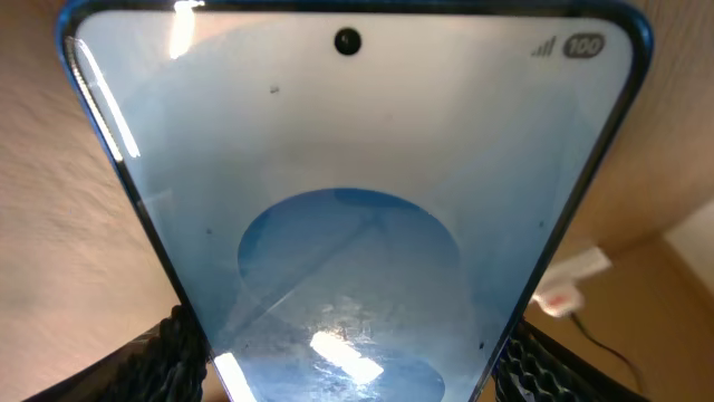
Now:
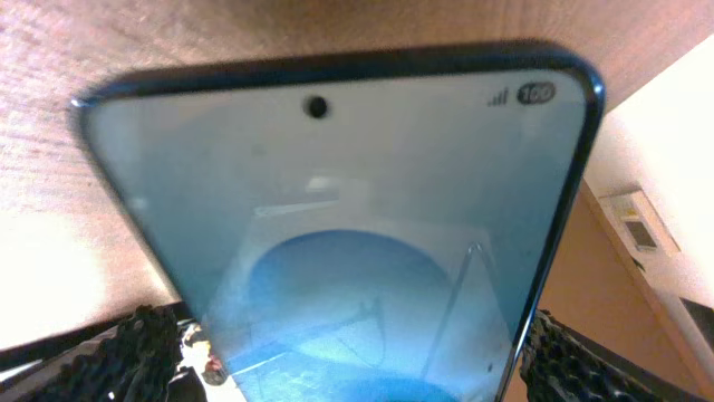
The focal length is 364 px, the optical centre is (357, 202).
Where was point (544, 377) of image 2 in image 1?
on the gripper
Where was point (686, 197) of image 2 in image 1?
out of view
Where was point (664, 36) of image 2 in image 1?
out of view
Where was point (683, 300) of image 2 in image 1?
out of view
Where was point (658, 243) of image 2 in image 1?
out of view
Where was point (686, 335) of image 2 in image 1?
out of view
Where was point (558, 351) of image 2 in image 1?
on the gripper
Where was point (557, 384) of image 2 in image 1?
on the gripper
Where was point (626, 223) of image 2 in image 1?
out of view
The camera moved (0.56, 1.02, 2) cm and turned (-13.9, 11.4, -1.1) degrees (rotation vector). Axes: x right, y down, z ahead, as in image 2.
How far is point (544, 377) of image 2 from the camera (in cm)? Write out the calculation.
In image 1: it moves with the camera, so can't triangulate
Depth ≈ 8.6 cm
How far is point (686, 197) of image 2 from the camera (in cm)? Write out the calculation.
In image 1: out of view, so can't triangulate
Depth ≈ 52.1 cm
